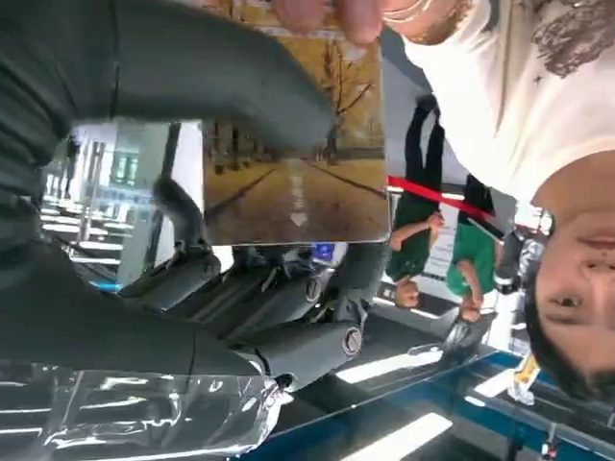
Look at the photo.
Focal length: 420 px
What is the distance between the camera and point (x=135, y=130)?
[a] 235 centimeters
[b] 156 centimeters
[c] 353 centimeters
[c]
So how far is point (x=519, y=279) from point (x=135, y=130)?
[a] 1073 centimeters
[b] 580 centimeters
[c] 313 centimeters
[d] 1987 centimeters
[c]
Please identify which of point (x=168, y=157) and point (x=519, y=279) is nearest the camera.
[a] point (x=168, y=157)
[b] point (x=519, y=279)
[b]
How much distance separates the camera from point (x=178, y=168)?
[a] 779 centimeters
[b] 366 centimeters
[b]
Find the real distance, not the image one, between point (x=178, y=168) and point (x=168, y=157).
[a] 6 centimeters
[b] 12 centimeters
[c] 25 centimeters
[d] 3 centimeters
[b]
